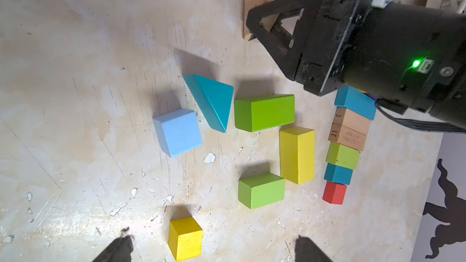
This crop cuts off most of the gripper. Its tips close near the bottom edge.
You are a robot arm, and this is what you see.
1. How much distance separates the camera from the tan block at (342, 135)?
0.315 m.
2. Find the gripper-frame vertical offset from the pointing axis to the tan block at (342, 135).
0.061 m down.
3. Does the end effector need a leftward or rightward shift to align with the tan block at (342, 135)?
Right.
